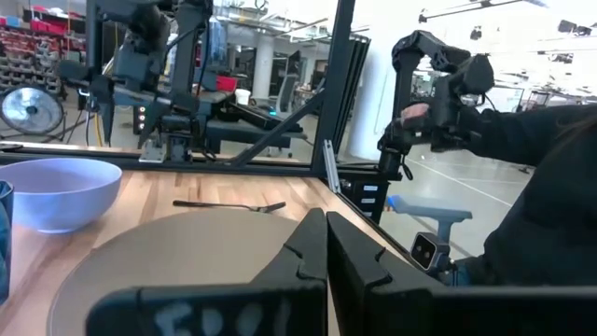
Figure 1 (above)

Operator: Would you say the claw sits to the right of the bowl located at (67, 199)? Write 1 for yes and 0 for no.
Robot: 1
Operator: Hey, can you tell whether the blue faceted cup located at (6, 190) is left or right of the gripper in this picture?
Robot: left
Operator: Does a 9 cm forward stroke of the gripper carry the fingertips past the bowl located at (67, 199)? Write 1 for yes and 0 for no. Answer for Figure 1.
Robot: 0
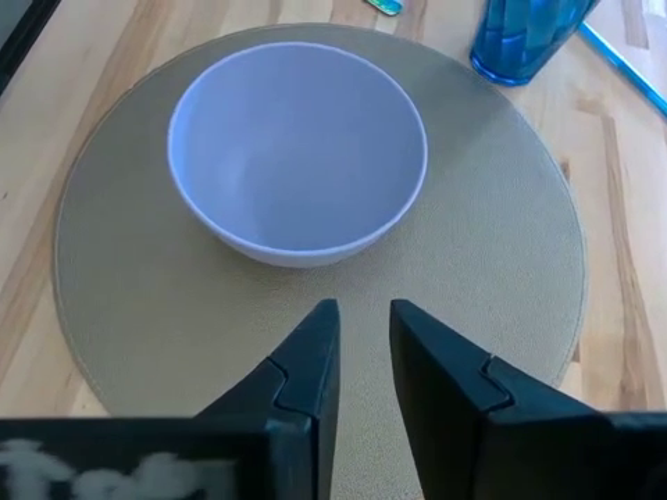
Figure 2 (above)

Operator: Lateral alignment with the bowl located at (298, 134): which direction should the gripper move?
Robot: left
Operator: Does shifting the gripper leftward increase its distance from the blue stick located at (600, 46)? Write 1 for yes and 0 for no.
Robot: 1
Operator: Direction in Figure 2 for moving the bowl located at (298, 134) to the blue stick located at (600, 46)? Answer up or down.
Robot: up
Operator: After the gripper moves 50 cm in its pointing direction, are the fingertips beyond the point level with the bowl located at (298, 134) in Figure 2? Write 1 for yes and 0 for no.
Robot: 1
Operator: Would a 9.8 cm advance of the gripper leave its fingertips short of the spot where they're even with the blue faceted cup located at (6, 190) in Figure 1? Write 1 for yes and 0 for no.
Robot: 1
